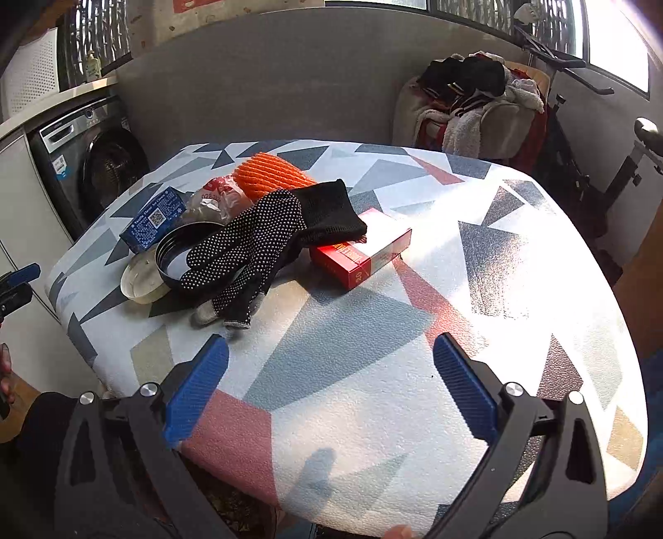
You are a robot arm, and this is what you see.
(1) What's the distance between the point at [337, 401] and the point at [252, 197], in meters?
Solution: 0.222m
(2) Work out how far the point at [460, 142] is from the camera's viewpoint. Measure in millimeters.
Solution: 695mm
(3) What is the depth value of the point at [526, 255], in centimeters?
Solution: 23.6cm
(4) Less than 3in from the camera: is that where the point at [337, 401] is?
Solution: No
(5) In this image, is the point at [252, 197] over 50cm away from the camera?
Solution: No
